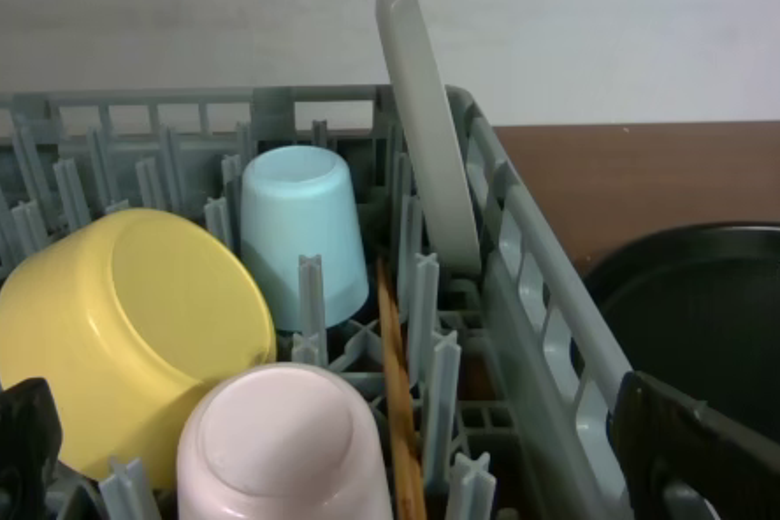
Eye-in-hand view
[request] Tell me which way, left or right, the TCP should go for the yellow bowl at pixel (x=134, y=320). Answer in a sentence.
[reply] To grasp the yellow bowl, the jaws have to slide left.
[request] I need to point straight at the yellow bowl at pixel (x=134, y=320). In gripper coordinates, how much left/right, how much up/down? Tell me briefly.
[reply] Move 7.3 centimetres to the left and 5.4 centimetres down.
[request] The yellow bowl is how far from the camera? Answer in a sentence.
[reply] The yellow bowl appears at a camera distance of 20.2 centimetres.
